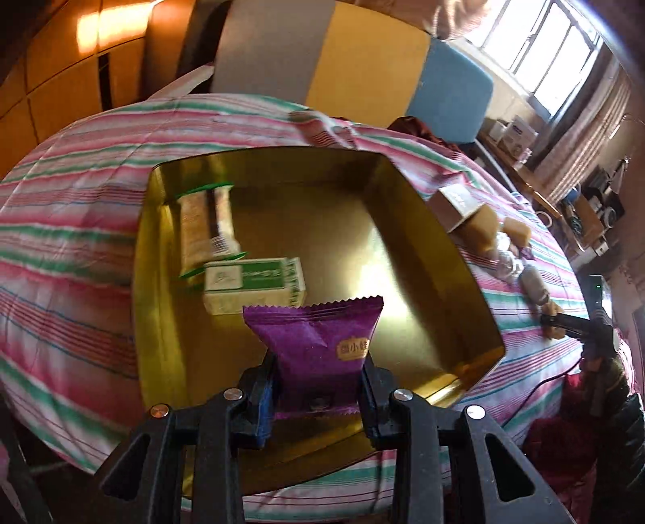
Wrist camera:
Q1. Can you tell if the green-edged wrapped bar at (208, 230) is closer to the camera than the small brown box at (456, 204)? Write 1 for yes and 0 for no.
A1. 1

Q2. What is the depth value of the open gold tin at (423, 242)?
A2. approximately 25.4cm

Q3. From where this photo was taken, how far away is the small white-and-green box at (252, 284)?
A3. approximately 16.8cm

